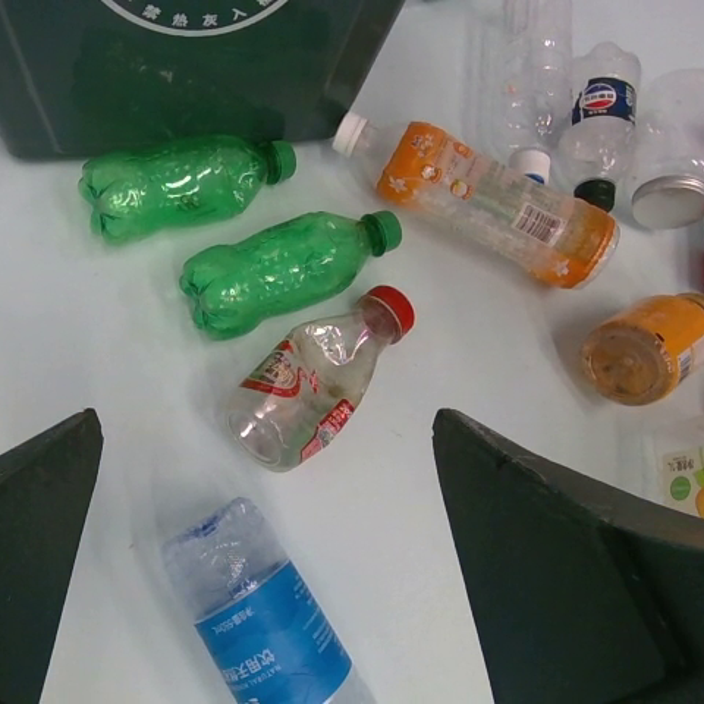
[request] Drawing a vertical line through the small orange-filled bottle located at <646, 348>, how many of the red cap located at <395, 301> and the small orange-filled bottle located at <646, 348> lie strictly to its left in the picture: one or none?
[reply] One
[request] Which side of the small orange-filled bottle located at <646, 348>, right or left as the camera sees it, would you poke so that it slides closer to the orange tea bottle located at <418, 167>?
[reply] Right
[request] If detections are sorted by top-left-origin y in ascending order, which comes first, the red cap located at <395, 301> or the orange tea bottle located at <418, 167>?
[reply] The orange tea bottle
